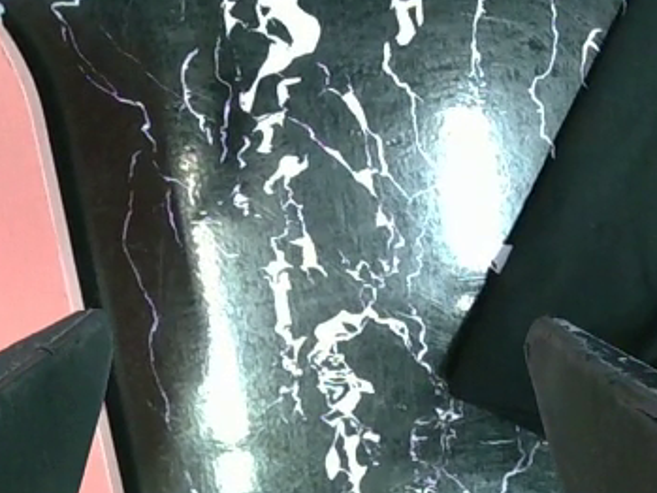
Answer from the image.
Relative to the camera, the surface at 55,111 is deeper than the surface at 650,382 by 21 centimetres.
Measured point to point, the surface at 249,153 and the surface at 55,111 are 9 centimetres apart.
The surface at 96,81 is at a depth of 31 centimetres.
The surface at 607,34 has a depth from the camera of 33 centimetres.
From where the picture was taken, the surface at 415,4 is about 32 centimetres away.
